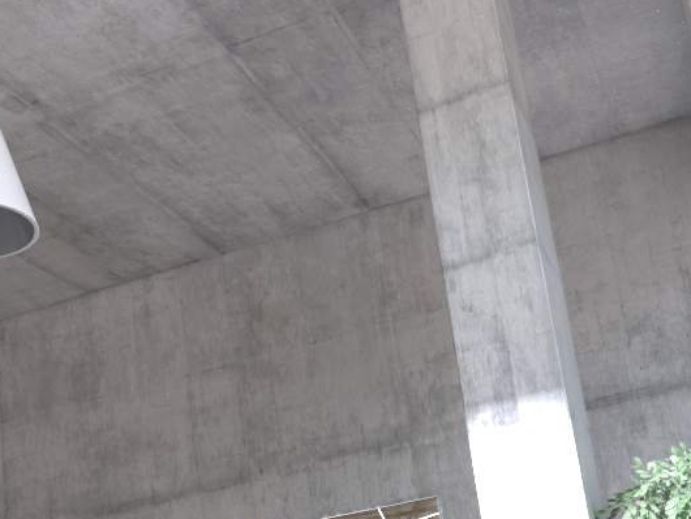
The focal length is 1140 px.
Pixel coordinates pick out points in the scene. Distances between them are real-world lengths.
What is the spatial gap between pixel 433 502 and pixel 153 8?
376 cm

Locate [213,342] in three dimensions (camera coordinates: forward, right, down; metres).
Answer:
(9.05, -1.05, 0.65)

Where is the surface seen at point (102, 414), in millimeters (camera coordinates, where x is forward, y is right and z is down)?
(9199, -1978, 1247)

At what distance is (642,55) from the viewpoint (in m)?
7.48

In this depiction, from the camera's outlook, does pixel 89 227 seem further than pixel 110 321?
No

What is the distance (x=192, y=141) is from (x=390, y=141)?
4.42 ft

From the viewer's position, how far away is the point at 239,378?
8852mm

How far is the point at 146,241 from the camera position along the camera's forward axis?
29.2 feet

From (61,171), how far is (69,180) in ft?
0.44

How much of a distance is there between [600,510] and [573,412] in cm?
40

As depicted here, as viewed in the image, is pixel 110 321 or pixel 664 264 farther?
pixel 110 321

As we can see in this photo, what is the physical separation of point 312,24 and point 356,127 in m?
1.18

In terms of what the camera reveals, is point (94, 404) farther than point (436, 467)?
Yes

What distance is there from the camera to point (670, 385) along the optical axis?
764 cm

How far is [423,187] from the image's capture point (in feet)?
28.5

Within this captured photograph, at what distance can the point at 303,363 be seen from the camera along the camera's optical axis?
342 inches

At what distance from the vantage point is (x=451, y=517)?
787 cm

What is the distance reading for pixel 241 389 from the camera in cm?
881

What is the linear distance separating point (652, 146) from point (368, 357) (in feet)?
8.16

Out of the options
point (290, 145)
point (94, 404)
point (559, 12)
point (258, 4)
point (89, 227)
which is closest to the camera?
point (258, 4)

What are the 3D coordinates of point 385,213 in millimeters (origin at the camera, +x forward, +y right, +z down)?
(8880, 300, -335)

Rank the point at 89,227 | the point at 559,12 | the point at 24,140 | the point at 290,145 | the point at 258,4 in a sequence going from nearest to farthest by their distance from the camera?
1. the point at 258,4
2. the point at 559,12
3. the point at 24,140
4. the point at 290,145
5. the point at 89,227

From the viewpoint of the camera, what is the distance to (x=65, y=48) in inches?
261
